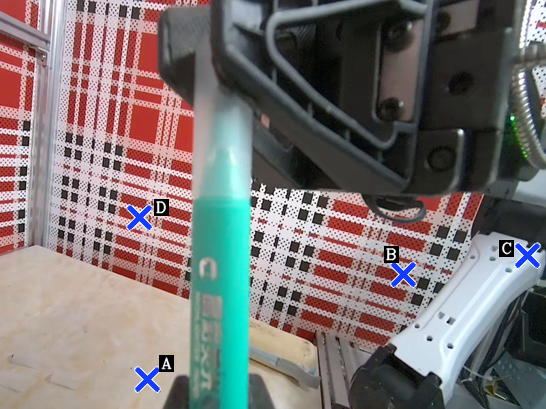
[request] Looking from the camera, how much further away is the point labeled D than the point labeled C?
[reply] 290 millimeters, approximately.
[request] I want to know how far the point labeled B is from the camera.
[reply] Somewhere near 661 millimeters.
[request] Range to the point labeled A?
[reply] That's 392 millimeters.
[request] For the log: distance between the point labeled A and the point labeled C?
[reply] Around 490 millimeters.
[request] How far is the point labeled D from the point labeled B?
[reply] Estimated: 587 millimeters.
